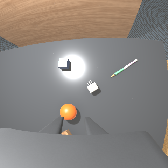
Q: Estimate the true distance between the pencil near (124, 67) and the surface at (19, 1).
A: Roughly 69.7 centimeters.
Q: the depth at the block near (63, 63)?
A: 38.4 centimeters from the camera.
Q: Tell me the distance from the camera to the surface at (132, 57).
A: Roughly 38.4 centimeters from the viewpoint.
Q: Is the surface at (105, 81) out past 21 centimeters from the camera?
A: Yes
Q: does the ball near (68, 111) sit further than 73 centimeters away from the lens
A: No
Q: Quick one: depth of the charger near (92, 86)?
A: 36.6 centimeters.
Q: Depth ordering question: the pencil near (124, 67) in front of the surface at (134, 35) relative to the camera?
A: Yes
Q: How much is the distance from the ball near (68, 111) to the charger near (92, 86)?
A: That's roughly 11.0 centimeters.
